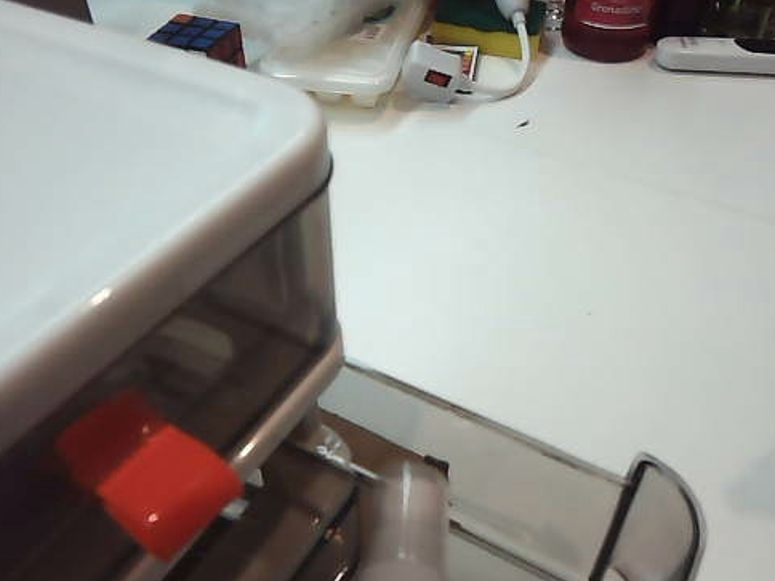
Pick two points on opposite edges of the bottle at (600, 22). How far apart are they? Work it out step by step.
True size ≈ 8.1 cm
Opposite edges: (564, 22), (649, 22)
Size in the image = 649 - 564 = 85 px
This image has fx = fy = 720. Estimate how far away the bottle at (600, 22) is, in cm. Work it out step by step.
Distance = focal length × true size / size in the image = 720 × 8.1 / 85 = 68.6 cm
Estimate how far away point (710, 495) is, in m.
0.37
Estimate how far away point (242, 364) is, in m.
0.13
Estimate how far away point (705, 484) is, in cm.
37.6
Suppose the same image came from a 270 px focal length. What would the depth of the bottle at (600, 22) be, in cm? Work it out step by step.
Distance = focal length × true size / size in the image = 270 × 8.1 / 85 = 25.7 cm
